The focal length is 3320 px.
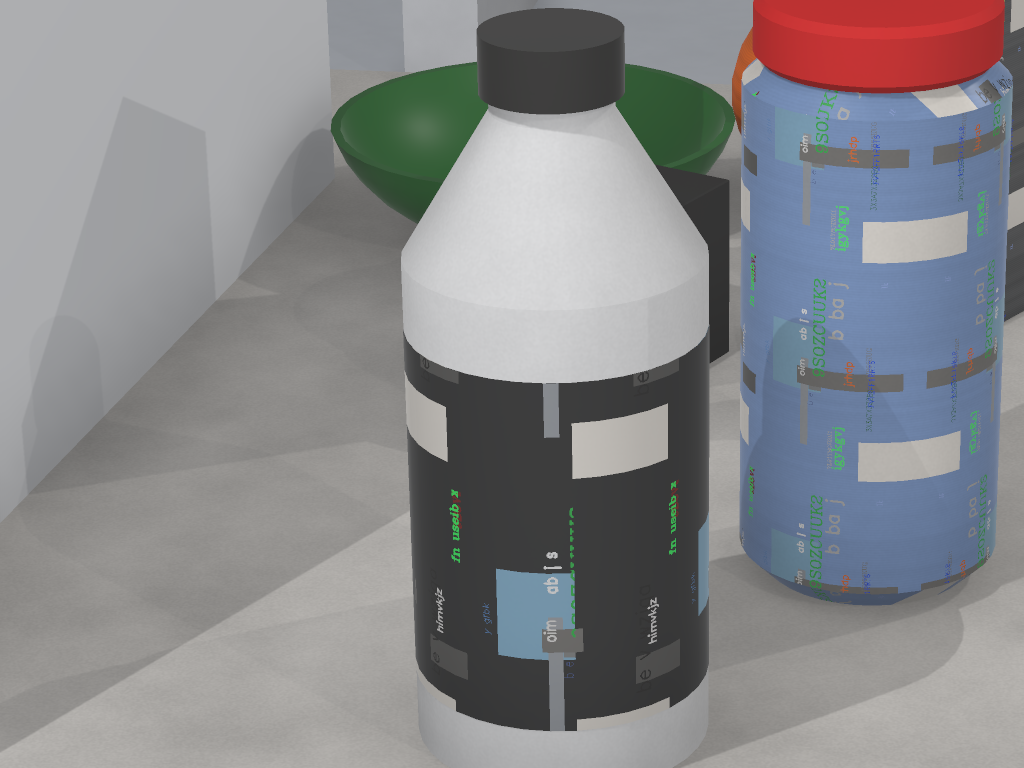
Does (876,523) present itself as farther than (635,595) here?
Yes

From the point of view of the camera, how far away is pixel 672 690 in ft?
2.315

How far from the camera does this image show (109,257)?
0.887 meters

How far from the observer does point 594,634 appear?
2.264ft

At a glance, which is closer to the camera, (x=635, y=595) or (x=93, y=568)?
(x=635, y=595)

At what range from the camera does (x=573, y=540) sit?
2.234 ft

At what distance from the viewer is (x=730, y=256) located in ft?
3.256

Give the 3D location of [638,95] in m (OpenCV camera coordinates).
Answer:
(0.040, -0.092, 1.056)

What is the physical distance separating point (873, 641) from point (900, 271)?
87 millimetres

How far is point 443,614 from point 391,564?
107 millimetres

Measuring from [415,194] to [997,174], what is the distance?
26.4 centimetres

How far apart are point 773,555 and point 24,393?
0.198 meters

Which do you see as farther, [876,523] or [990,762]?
[876,523]

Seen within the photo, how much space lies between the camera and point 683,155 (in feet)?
3.383

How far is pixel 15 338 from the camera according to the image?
832mm

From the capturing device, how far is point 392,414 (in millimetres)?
890

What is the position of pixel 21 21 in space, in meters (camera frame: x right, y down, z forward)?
(-0.121, -0.089, 0.819)
